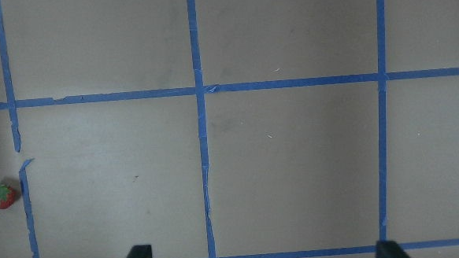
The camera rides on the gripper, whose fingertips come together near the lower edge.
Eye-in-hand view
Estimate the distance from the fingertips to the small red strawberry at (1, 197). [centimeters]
43.1 cm.
